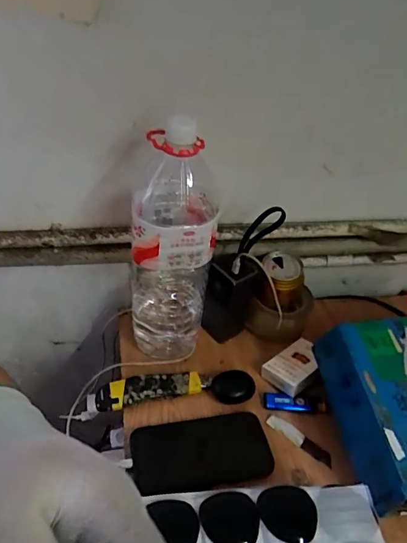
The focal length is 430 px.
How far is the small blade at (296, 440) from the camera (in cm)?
54.4
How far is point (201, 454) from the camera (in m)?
0.511
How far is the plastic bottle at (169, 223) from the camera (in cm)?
54.2
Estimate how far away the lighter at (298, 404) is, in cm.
57.0
